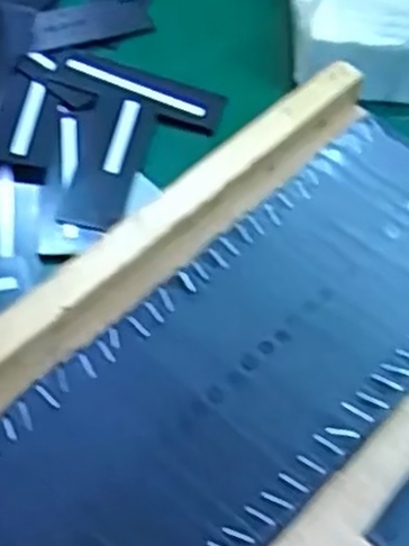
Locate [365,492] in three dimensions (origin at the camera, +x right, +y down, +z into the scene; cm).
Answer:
(5.3, 7.2, 28.3)

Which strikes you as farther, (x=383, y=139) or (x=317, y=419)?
(x=383, y=139)

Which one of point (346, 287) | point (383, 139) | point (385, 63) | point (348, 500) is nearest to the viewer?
point (348, 500)

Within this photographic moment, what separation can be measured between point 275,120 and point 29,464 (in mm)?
173

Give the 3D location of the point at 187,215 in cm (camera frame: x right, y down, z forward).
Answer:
(-0.7, -2.2, 32.8)

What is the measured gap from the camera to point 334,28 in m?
0.45

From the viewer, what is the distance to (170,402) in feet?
0.97

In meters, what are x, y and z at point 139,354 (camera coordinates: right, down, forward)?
(-0.023, 0.029, 0.305)

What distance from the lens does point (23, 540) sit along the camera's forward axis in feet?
0.85

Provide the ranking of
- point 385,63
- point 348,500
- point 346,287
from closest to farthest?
point 348,500, point 346,287, point 385,63

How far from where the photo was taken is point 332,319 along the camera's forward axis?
1.053ft

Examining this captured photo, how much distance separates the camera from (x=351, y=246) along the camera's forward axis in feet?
1.11

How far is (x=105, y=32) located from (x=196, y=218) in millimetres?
203

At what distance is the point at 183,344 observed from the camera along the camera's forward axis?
12.18 inches

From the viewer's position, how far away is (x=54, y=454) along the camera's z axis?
0.908 feet

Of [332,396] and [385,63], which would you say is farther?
[385,63]

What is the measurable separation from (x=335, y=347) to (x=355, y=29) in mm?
204

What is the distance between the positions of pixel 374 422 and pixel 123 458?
0.09m

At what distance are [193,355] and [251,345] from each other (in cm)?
2.1

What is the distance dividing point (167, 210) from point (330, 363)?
0.270 feet

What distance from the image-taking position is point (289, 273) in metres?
0.33

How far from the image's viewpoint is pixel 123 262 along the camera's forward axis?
0.31 meters
